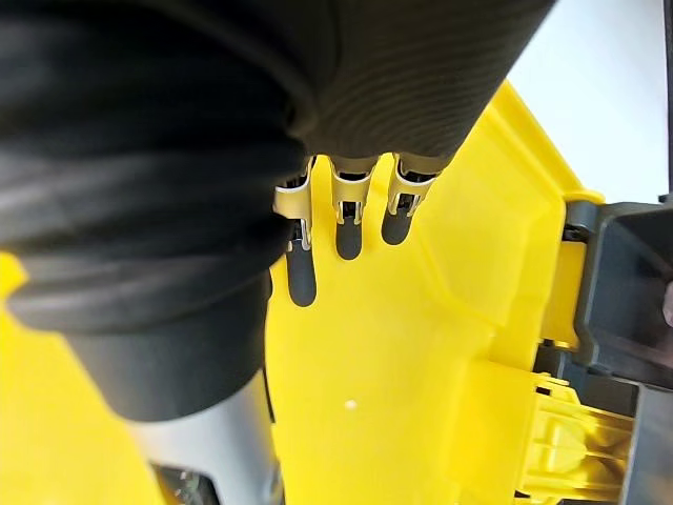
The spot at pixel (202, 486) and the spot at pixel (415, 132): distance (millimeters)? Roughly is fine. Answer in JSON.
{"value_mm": 87}
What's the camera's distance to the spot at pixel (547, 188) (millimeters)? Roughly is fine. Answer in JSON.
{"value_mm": 249}
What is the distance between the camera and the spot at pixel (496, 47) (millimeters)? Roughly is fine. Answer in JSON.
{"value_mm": 51}
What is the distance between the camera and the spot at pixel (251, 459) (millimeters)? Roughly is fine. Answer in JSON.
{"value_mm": 67}
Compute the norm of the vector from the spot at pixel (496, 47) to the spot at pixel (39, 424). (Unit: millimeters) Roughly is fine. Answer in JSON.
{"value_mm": 181}
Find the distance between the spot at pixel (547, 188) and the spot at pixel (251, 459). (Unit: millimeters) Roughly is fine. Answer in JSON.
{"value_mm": 281}
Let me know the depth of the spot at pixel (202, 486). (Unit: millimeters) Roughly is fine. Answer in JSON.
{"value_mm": 63}
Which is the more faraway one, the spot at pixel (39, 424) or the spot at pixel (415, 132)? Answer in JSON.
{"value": "spot at pixel (39, 424)"}
